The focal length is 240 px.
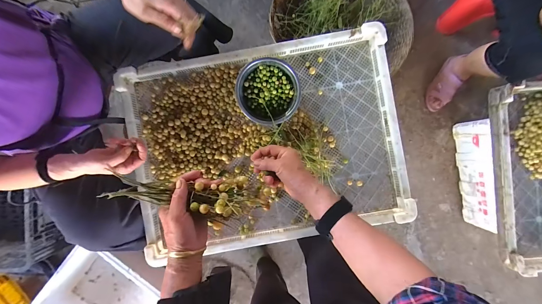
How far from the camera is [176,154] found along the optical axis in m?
0.743

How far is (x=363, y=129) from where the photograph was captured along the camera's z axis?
0.749 metres

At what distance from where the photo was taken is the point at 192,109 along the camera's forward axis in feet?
2.401

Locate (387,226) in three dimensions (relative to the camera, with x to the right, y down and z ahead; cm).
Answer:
(52.8, 34.2, 109.6)

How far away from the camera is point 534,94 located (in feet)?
2.483

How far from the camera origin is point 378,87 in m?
0.732

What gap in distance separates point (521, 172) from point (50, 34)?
138.8 centimetres

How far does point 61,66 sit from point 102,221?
1.264 feet

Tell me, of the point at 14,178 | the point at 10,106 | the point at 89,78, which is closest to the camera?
the point at 10,106

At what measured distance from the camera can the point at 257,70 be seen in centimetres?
69.7

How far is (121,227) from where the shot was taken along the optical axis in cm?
64.5

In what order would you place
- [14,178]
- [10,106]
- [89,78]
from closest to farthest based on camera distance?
[10,106] → [14,178] → [89,78]

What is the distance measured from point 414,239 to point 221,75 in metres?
1.073

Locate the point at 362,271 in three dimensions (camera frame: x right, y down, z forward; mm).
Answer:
(122, 160, 322)

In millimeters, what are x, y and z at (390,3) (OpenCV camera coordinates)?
(444, -554, 896)

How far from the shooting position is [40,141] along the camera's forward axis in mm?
564

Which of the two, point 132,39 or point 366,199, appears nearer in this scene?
point 132,39

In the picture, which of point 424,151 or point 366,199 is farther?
point 424,151

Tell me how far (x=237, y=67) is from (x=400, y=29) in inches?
26.47

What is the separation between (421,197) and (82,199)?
1251 mm

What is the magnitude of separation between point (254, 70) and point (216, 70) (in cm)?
12.4

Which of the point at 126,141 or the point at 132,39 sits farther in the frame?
the point at 132,39

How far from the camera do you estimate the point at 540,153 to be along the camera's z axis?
0.745 m
